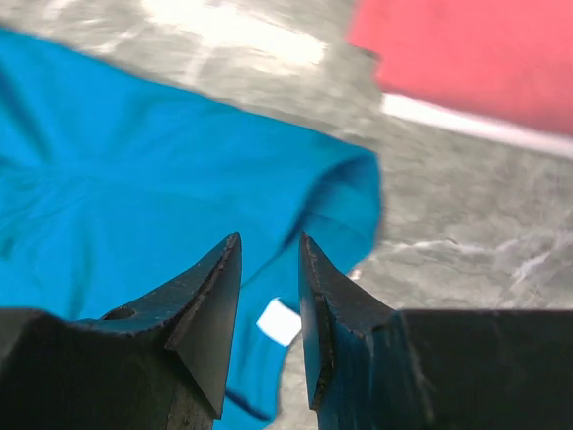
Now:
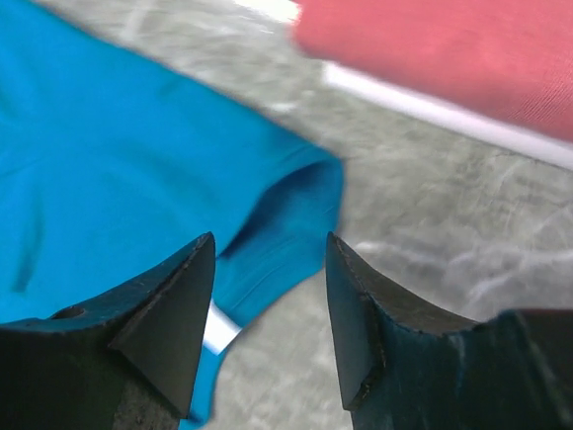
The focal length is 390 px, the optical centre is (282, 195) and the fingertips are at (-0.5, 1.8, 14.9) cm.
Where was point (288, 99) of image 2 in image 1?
[345, 127]
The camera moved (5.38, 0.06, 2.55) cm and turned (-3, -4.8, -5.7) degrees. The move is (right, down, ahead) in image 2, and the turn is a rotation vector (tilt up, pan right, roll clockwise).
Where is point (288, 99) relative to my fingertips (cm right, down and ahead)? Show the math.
In image 1: (345, 127)
Lens distortion: small
With the camera's turn undone = (345, 127) rotated by (3, 4.8, 5.7) degrees = (388, 113)
Parallax in x = 388 - 288 = 100 px
Pixels from centre = 388 - 282 = 106 px
Depth = (focal length · move right - pixels from centre · move ahead) / parallax = (390 · 5.38 - 106 · 2.55) / 100 = (2098.2 - 270.3) / 100 = 1827.9 / 100 = 18.3 cm
Right of the camera = (x - centre x) · depth / focal length = (288 - 282) · 18.3 / 390 = 0.3 cm
Down from the camera = (y - centre y) · depth / focal length = (99 - 195) · 18.3 / 390 = -4.5 cm
From the fingertips = (right, down, depth) - fingertips = (0.3, -4.5, 18.3) - (-0.5, 1.8, 14.9) = (0.8, -6.3, 3.4) cm
Between the fingers? no
